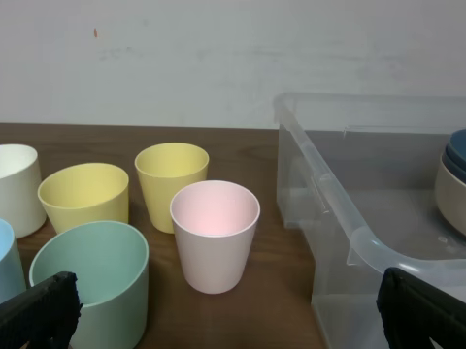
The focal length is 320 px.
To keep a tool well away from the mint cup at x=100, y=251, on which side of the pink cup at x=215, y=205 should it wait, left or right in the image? right
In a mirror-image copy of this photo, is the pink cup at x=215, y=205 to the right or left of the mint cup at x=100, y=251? left
